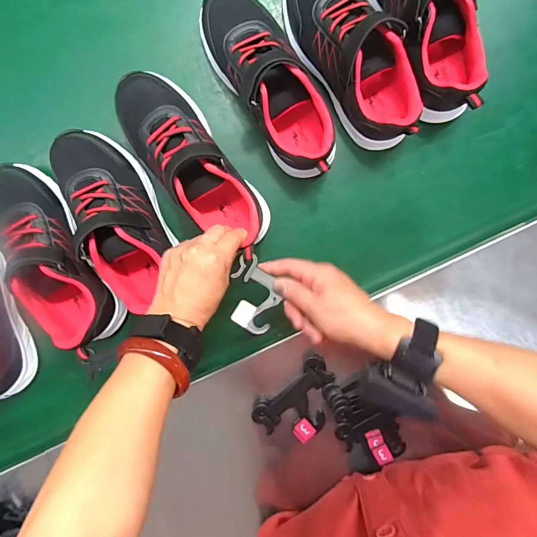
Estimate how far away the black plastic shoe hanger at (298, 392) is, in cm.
44.5
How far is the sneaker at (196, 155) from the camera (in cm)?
41.3
